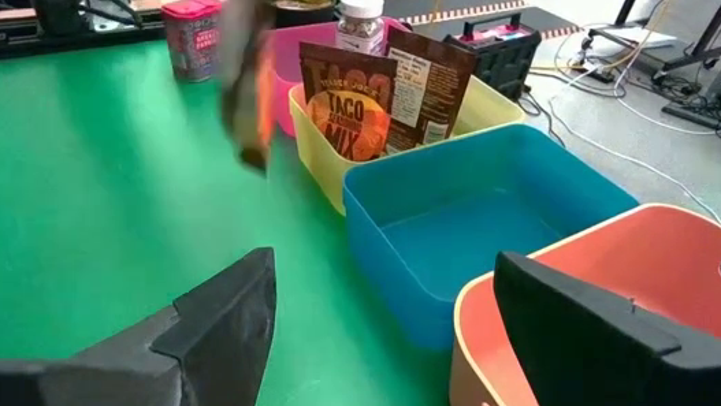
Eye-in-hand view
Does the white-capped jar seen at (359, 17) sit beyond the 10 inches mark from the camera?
yes
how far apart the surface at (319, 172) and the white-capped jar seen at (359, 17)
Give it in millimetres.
180 millimetres
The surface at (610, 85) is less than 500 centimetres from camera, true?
yes
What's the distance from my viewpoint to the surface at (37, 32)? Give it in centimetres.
54.3 centimetres
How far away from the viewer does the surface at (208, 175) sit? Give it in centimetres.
39.8 centimetres
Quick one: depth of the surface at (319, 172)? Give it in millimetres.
389 millimetres
